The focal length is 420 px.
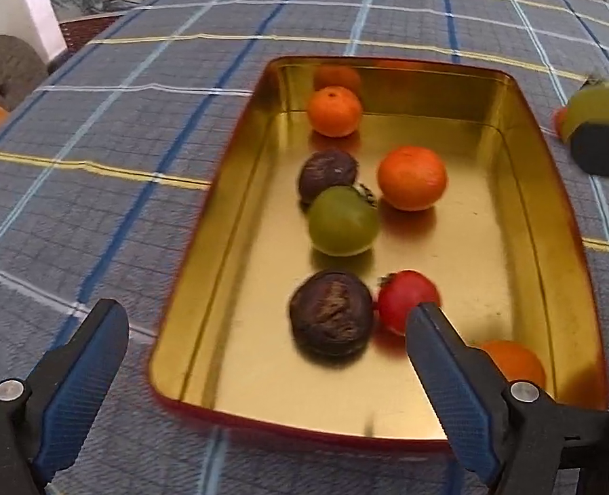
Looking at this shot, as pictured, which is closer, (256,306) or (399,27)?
(256,306)

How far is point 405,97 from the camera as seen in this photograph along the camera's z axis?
0.28 meters

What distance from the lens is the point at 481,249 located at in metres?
0.22

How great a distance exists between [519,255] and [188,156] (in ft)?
0.75

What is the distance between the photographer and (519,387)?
7.7 cm

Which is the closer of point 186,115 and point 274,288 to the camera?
point 274,288

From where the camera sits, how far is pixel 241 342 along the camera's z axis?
0.656ft

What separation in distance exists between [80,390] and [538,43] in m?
0.50

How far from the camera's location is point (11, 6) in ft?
3.79

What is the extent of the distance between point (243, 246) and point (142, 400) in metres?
0.10

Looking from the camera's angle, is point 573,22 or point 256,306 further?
point 573,22

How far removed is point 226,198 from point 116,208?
95 millimetres

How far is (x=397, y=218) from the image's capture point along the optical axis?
24.0cm

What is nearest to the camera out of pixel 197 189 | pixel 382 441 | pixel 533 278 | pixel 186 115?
pixel 382 441

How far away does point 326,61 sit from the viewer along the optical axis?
0.871ft

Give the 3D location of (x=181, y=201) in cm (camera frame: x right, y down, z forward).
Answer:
(-7.9, -2.9, 25.8)

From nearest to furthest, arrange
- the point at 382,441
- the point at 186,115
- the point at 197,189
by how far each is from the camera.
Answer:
1. the point at 382,441
2. the point at 197,189
3. the point at 186,115

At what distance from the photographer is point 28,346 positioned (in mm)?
195

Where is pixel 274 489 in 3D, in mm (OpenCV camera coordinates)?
(-10, 105, 158)

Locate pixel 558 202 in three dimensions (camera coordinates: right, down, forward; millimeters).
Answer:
(133, -19, 187)

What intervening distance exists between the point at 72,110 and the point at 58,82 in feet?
0.27

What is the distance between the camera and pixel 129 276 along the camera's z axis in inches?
8.82

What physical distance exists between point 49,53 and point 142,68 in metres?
1.58
